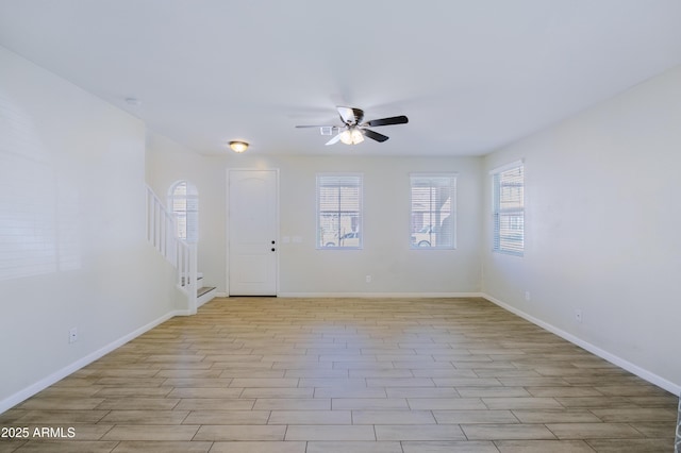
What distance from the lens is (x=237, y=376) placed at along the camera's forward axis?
2846 millimetres

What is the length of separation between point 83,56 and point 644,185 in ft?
15.9

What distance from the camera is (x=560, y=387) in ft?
8.72

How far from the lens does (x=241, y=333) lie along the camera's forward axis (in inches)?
157

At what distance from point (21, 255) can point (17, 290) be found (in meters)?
0.27

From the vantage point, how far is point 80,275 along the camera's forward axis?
301cm

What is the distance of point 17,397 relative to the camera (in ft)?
7.85

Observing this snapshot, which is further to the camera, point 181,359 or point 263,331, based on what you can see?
point 263,331

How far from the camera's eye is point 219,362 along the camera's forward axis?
3158mm

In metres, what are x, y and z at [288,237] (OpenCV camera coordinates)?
(-0.97, 0.21, 5.99)

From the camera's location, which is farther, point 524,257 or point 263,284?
point 263,284

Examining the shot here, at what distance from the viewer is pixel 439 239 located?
6094 millimetres

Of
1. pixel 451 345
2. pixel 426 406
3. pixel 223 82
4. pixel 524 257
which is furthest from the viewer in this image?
pixel 524 257

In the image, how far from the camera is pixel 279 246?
236 inches

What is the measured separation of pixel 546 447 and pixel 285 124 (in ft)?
12.9

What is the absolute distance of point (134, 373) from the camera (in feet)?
9.51

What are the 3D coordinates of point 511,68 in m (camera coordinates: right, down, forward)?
(1.40, -1.30, 2.62)

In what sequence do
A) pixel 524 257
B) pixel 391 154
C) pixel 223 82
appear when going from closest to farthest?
pixel 223 82
pixel 524 257
pixel 391 154

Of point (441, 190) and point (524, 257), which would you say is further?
point (441, 190)

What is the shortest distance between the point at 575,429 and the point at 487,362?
1024 mm

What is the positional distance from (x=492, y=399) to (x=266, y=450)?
5.62 feet

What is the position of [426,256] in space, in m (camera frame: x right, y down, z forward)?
(1.62, 0.57, 6.02)

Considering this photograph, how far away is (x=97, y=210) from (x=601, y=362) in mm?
5296
